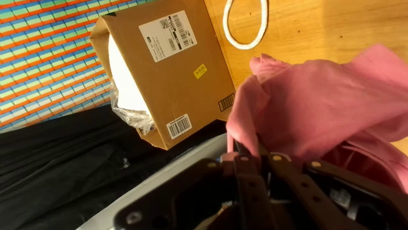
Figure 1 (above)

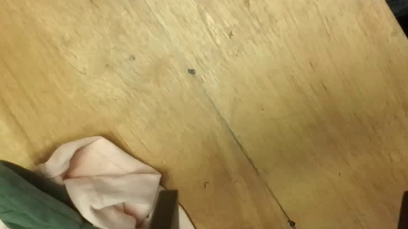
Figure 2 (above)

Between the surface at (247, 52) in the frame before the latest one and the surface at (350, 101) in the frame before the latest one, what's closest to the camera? the surface at (350, 101) in the frame before the latest one
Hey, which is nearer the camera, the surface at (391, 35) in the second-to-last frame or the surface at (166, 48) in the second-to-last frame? the surface at (391, 35) in the second-to-last frame
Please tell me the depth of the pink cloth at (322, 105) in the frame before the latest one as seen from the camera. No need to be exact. approx. 17 cm
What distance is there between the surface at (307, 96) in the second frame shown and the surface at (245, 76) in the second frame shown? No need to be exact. approx. 5 cm
